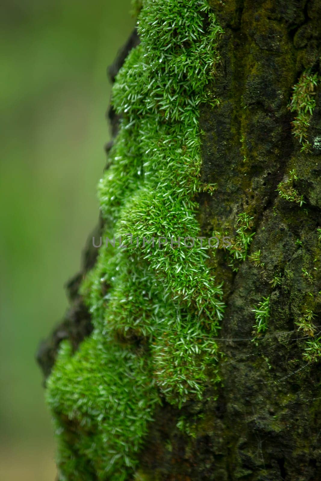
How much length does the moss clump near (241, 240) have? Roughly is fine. 21 millimetres.
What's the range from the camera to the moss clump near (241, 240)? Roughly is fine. 160 millimetres.
